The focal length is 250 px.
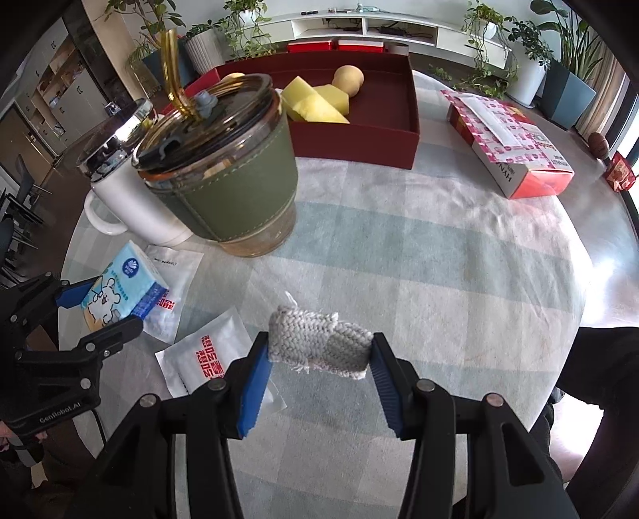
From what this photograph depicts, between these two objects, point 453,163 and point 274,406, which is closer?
point 274,406

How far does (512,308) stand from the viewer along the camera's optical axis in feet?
0.472

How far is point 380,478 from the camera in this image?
114 millimetres

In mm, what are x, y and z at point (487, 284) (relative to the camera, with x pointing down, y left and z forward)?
(5, -124, 153)

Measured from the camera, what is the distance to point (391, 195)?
19.0 cm

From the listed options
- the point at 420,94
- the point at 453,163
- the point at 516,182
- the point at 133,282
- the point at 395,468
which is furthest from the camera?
the point at 420,94

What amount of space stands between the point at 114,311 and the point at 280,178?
146mm

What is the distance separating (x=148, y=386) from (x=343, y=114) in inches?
13.14

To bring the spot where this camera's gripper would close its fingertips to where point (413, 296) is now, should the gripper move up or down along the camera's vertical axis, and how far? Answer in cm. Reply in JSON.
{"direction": "up", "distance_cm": 2.4}

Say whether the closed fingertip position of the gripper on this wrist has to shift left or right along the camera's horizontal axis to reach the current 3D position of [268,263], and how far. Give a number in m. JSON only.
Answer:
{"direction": "left", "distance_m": 0.039}

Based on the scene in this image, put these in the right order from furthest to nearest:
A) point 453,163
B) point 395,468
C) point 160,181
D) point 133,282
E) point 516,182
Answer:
point 453,163
point 516,182
point 133,282
point 395,468
point 160,181

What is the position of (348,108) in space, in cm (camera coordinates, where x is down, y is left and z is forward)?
(-19.3, -3.2, 23.0)

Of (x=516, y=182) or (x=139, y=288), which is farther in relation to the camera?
(x=516, y=182)

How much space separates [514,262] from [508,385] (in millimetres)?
98

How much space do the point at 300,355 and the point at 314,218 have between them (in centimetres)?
11.4

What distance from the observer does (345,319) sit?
15.7 centimetres

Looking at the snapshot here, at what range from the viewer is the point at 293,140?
19.9 centimetres

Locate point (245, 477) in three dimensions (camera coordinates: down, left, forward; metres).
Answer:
(0.138, 0.052, 0.121)

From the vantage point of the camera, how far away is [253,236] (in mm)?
146

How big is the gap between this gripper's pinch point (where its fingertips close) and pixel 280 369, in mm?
41

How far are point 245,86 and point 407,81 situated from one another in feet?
0.943

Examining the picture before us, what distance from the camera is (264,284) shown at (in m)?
0.173

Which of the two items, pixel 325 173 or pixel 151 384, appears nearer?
pixel 151 384

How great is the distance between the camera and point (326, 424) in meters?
0.133

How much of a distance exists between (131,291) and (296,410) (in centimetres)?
13.9

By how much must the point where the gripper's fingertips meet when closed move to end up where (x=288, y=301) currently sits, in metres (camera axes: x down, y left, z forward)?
(-0.020, 0.023, 0.036)

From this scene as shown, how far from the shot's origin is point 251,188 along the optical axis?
0.362ft
